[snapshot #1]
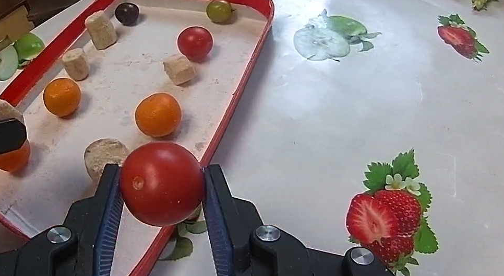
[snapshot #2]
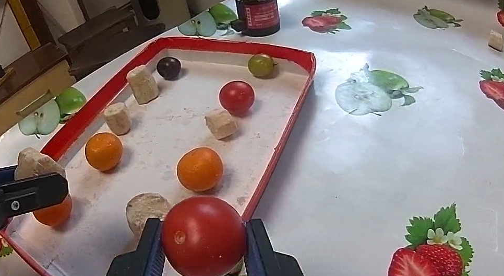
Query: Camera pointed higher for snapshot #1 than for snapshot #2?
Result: No.
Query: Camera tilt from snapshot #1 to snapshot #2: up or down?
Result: Up.
